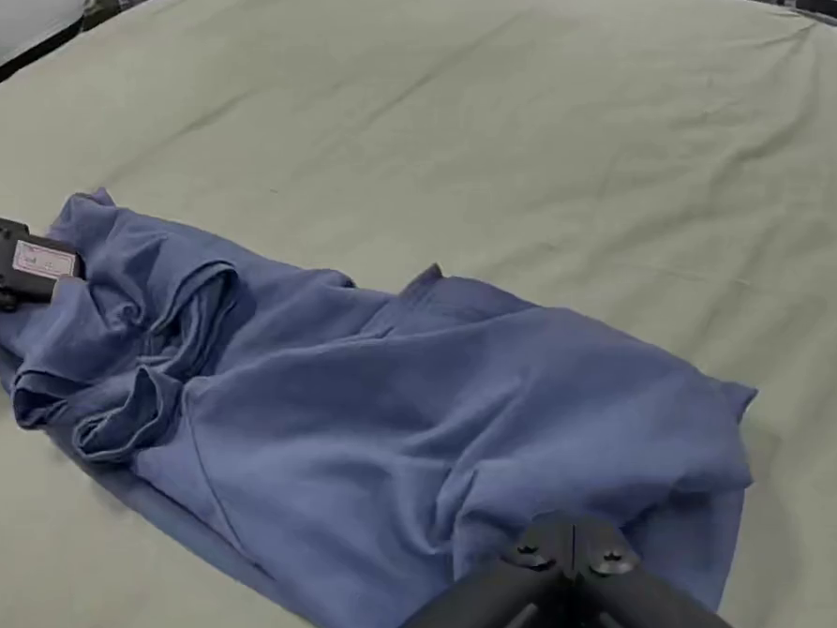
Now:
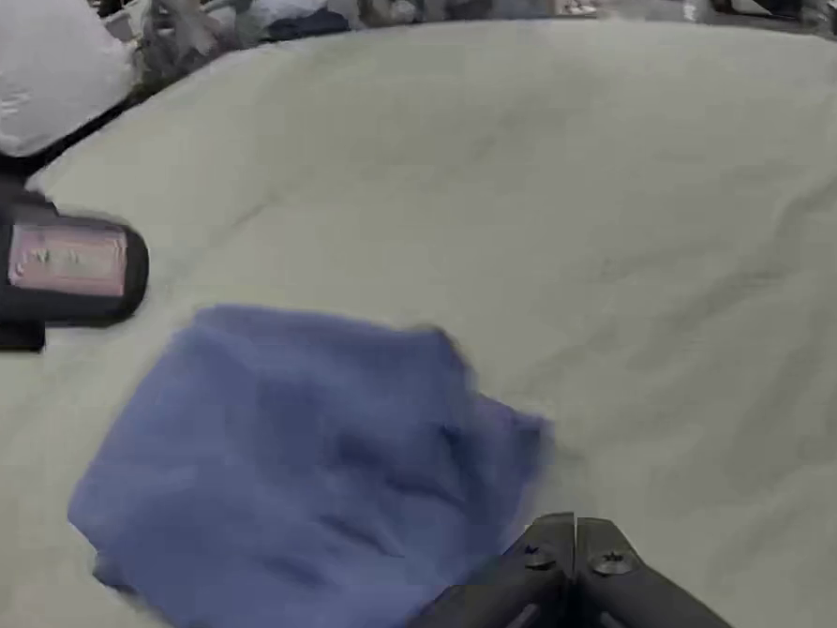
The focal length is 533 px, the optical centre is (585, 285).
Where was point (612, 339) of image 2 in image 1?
[544, 265]
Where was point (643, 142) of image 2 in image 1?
[595, 84]
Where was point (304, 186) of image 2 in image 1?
[247, 106]
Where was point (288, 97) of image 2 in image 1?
[241, 24]
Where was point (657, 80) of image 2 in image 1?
[616, 30]
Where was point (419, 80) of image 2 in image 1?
[375, 13]
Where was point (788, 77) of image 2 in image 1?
[749, 41]
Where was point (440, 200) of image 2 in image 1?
[383, 124]
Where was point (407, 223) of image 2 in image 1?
[347, 144]
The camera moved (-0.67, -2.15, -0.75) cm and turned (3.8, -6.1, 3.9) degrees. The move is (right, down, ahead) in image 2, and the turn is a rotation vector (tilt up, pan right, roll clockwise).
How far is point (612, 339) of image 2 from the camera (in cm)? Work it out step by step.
In image 1: (544, 265)
Lens distortion: small
With the camera's turn undone = (544, 265) rotated by (-3.8, 6.1, -3.9) degrees = (601, 301)
Disparity in y = 301 - 339 = -38 px
Pixels from centre = 301 - 285 = 16 px
Depth = (focal length * move down - pixels from centre * move ahead) / disparity = (533 * (-2.15) - 16 * (-0.75)) / (-38) = (-1145.95 - (-12)) / (-38) = -1133.95 / (-38) = 29.8 cm
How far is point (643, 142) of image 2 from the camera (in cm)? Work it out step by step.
In image 1: (595, 84)
Lens distortion: too large to triangulate
Depth by eye ~ 49.0 cm
